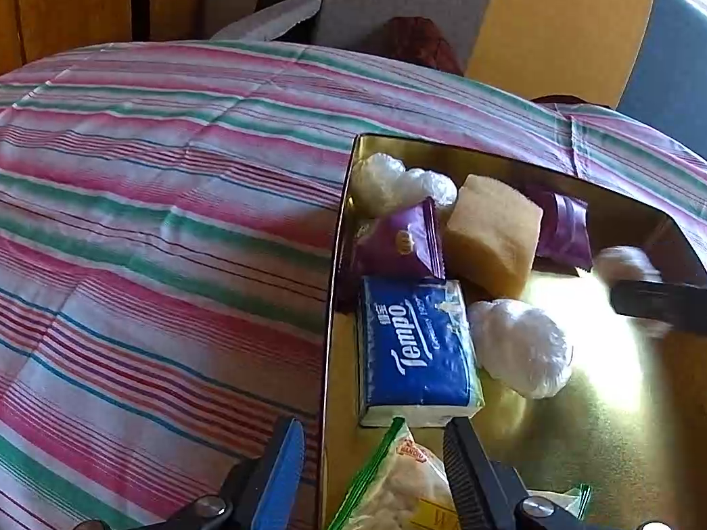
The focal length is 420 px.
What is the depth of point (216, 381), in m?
0.190
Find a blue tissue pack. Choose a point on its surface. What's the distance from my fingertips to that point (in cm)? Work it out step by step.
Where the fingertips would meet: pixel (371, 425), depth ~ 13.1 cm
Blue tissue pack: pixel (417, 358), depth ~ 18.2 cm
Ahead = object depth - fingertip depth = 18.2 - 13.1 = 5.1 cm
Right of the fingertips ~ 2.0 cm
Down from the fingertips ~ -1.6 cm
Distance = sqrt(ahead**2 + right**2 + down**2) = sqrt(5.1**2 + 2.0**2 + (-1.6)**2) = 5.7 cm
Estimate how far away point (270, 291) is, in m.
0.229
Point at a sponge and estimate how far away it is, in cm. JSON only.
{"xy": [492, 233], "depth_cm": 22.4}
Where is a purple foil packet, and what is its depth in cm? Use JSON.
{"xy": [563, 236], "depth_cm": 25.7}
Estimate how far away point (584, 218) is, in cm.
26.4
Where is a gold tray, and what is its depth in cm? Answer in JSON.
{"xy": [665, 425], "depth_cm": 21.9}
